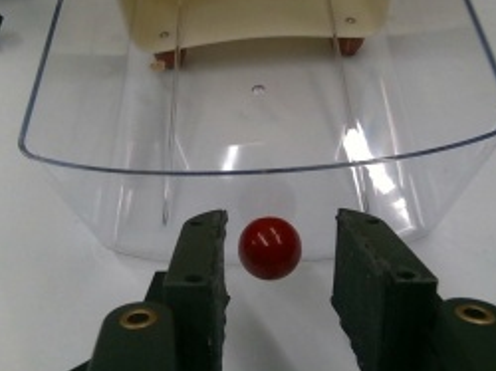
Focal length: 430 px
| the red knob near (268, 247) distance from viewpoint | 10.7cm |
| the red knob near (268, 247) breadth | 1.5cm |
